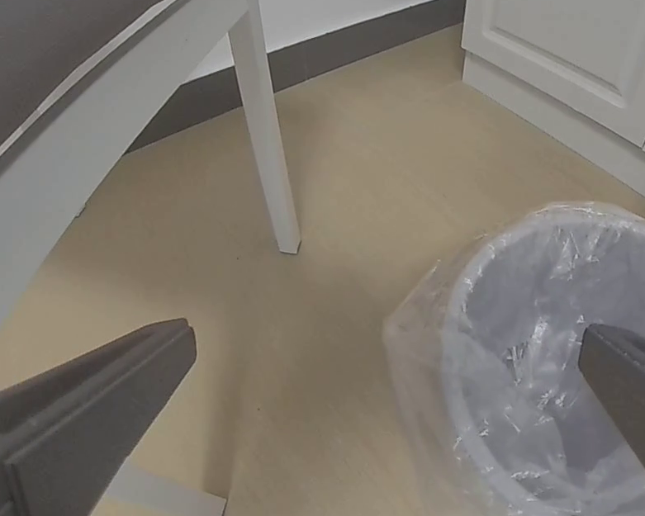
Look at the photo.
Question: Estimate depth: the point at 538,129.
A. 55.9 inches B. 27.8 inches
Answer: B

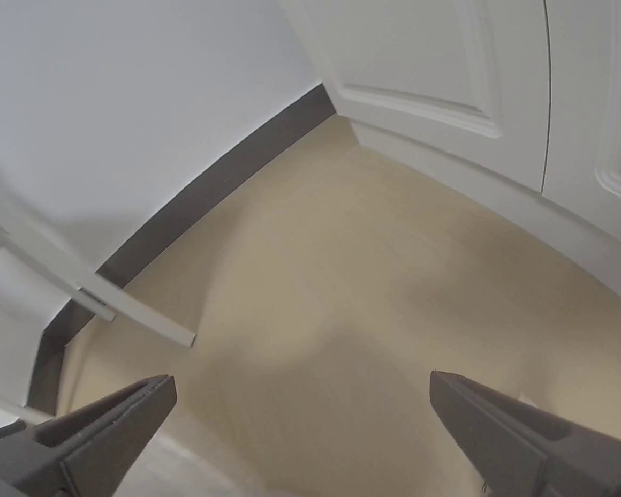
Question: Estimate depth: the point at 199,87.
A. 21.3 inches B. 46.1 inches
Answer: A

